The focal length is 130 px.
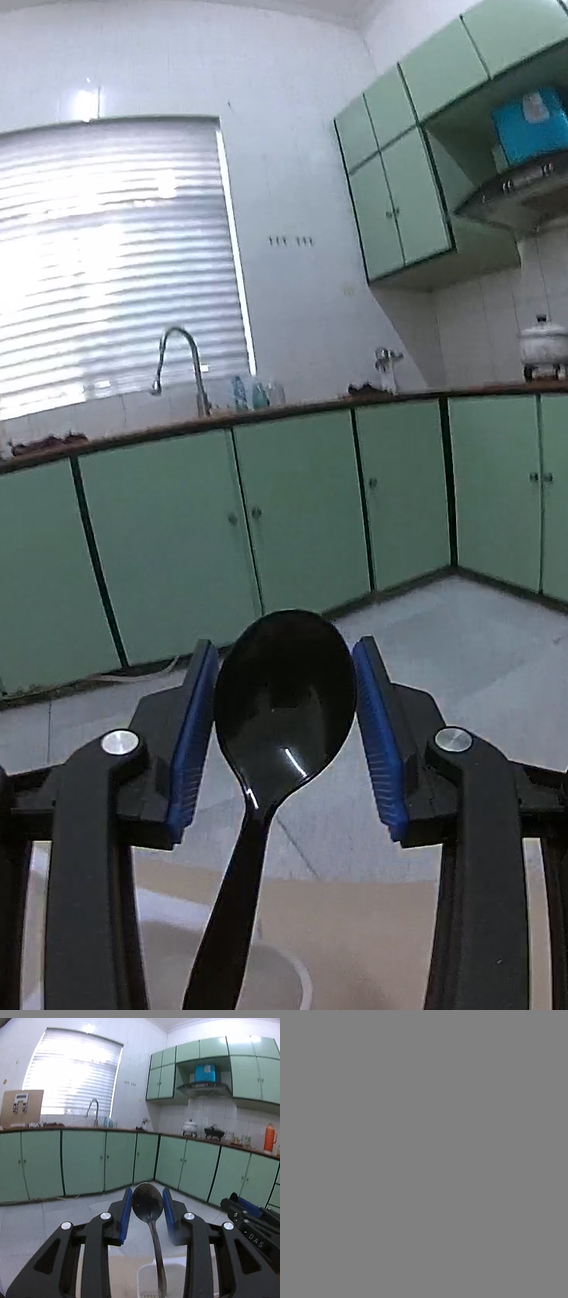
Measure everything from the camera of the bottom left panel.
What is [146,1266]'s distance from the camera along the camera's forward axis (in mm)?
133

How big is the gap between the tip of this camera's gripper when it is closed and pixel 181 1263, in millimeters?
124

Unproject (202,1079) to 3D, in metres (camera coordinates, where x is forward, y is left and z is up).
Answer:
(1.547, -0.908, 1.169)

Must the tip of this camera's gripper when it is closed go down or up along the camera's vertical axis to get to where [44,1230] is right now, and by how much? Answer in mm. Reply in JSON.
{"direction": "down", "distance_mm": 537}

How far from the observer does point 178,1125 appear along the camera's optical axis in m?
2.322

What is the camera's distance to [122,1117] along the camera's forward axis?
6.915ft

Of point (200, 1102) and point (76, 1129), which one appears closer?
point (76, 1129)

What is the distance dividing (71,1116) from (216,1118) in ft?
6.976

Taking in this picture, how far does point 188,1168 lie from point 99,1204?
1.151 meters

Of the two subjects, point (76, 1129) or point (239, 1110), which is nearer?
point (76, 1129)

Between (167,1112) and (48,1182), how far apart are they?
7.663ft

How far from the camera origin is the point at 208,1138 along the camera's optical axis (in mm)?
1625

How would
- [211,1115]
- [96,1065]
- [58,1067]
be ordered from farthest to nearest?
1. [211,1115]
2. [96,1065]
3. [58,1067]

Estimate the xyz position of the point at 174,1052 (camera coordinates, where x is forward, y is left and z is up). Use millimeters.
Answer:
(1665, -558, 1804)

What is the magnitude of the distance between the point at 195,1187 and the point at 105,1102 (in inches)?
69.59

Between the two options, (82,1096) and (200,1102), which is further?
(200,1102)

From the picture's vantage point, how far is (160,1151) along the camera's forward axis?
6.504ft

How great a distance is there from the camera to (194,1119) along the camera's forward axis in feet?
6.731

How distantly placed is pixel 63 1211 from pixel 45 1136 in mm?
730

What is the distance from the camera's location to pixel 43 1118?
1340mm

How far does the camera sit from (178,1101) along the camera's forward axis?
202.7 cm

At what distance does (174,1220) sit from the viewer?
77 mm

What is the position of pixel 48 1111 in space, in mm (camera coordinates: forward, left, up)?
(1361, 1203, 606)

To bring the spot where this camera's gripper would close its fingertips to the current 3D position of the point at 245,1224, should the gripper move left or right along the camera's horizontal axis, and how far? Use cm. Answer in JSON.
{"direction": "right", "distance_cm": 10.2}

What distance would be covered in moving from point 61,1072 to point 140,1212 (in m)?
2.008

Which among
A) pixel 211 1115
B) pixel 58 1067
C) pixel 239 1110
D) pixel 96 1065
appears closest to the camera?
pixel 58 1067

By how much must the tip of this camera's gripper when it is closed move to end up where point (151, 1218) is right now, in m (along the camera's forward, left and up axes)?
(-0.026, -0.002, -0.015)
